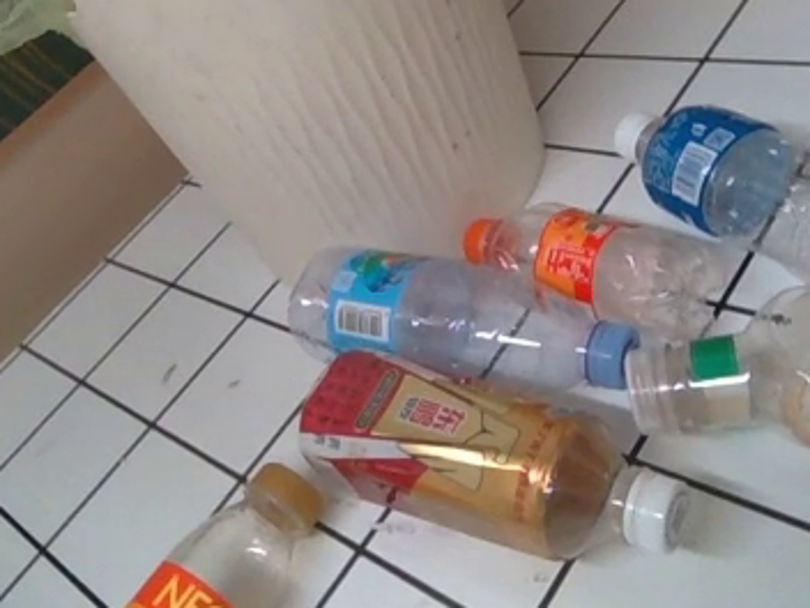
As the wrist camera sees it, which direction, left or right, takes the gripper away from contact with the dark-blue-labelled bottle near x=723, y=171?
left
Would the claim 'the orange-labelled bottle near x=597, y=256 sits to the left of the light-blue-labelled bottle near x=426, y=307 from the camera's view' be a mistake?
yes
If this photo were flipped vertically, top to bottom, would the orange-labelled bottle near x=597, y=256 be on the left or right side of the dark-blue-labelled bottle near x=723, y=171?
left
From the camera's view, is it false that the amber bottle near x=468, y=464 is to the right of the gripper?
no
